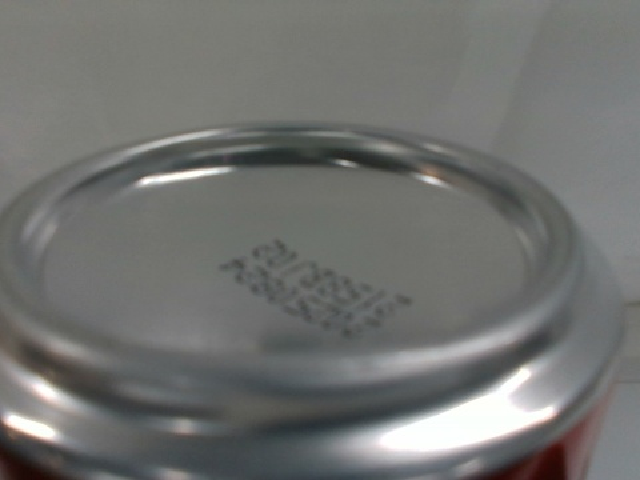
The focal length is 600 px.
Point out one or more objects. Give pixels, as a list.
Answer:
- red can (283, 306)

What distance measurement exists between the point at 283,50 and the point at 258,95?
0.030 metres

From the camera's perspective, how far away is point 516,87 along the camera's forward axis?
249 mm

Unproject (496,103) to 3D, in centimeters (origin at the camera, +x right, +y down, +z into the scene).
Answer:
(7.5, -5.8, 25.8)

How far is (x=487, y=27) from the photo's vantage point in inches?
8.84

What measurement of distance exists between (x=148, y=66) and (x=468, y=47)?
129 millimetres

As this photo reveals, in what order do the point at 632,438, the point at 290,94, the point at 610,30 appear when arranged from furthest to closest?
1. the point at 632,438
2. the point at 290,94
3. the point at 610,30

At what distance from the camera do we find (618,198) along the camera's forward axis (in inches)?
12.24

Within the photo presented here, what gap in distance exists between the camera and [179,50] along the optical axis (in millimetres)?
243

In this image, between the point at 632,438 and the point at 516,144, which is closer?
the point at 516,144

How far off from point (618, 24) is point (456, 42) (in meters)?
0.057

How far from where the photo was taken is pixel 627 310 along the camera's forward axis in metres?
0.404

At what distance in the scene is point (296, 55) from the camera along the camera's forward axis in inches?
9.52

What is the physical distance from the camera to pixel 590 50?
0.231 metres

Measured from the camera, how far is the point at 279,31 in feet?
0.764

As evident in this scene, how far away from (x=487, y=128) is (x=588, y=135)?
45 mm

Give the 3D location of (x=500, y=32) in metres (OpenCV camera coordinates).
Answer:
(0.067, -0.077, 0.226)

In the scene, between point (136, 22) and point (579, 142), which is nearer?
point (136, 22)
